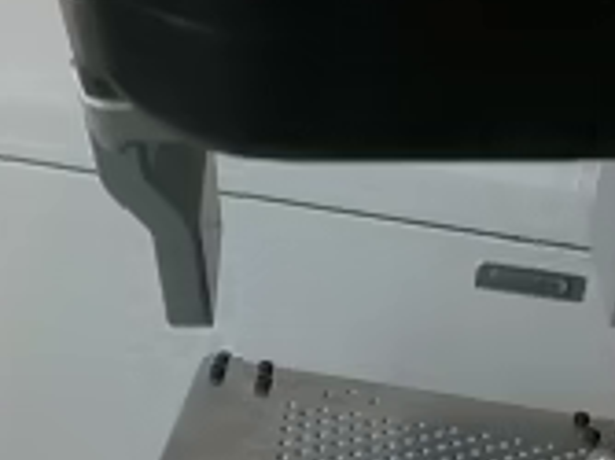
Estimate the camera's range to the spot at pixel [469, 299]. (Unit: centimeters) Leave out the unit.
119.1

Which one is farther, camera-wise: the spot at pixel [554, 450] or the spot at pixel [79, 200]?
spot at pixel [79, 200]

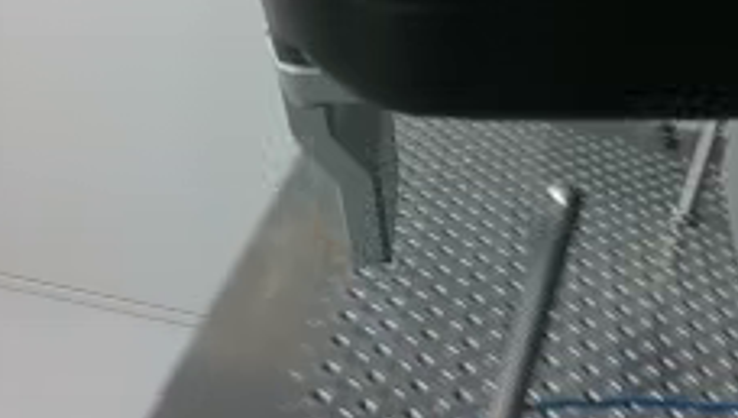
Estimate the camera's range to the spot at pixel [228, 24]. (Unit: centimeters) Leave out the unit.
129.3

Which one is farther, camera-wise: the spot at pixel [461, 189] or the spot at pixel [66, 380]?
spot at pixel [66, 380]

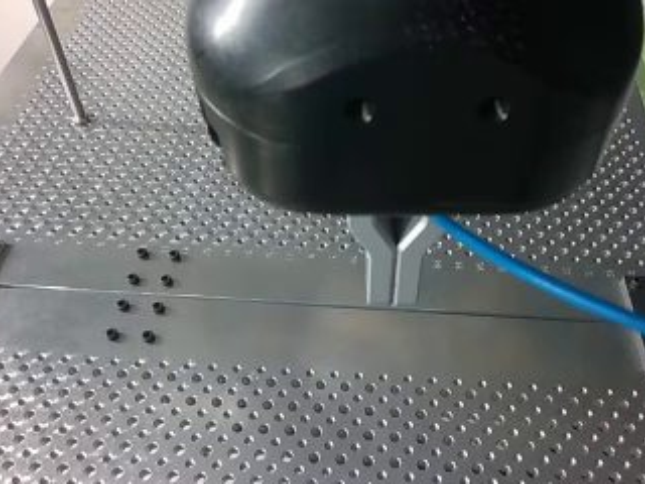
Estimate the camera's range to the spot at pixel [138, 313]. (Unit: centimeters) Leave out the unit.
53.8

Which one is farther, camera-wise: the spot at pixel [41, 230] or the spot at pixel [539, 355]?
spot at pixel [41, 230]

